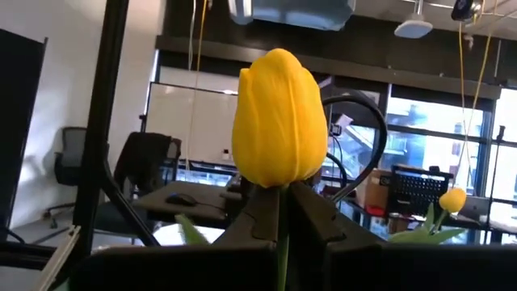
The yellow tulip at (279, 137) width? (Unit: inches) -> 1.4 in.
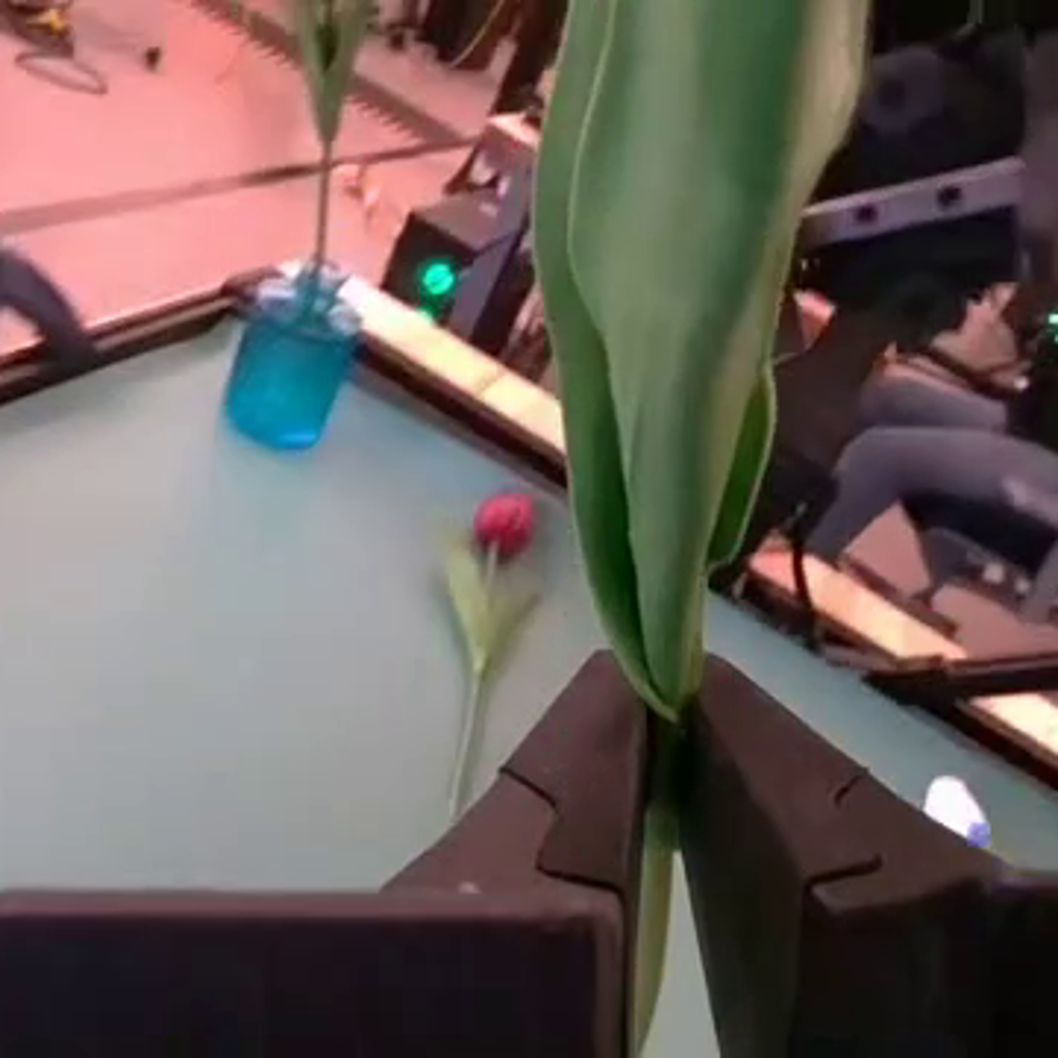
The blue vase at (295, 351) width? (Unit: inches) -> 2.5 in.
